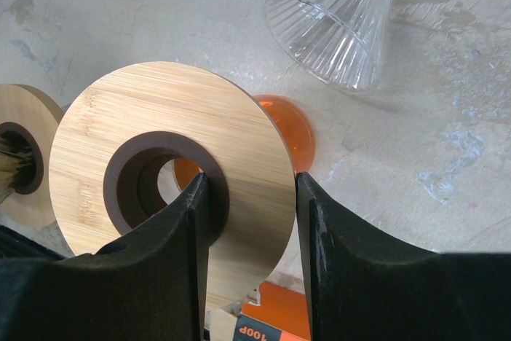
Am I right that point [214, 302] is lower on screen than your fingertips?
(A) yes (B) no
A
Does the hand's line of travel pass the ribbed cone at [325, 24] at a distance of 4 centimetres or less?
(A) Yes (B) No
B
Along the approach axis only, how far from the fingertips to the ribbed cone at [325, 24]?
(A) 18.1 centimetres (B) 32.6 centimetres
A
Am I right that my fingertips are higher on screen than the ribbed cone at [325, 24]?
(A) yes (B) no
B
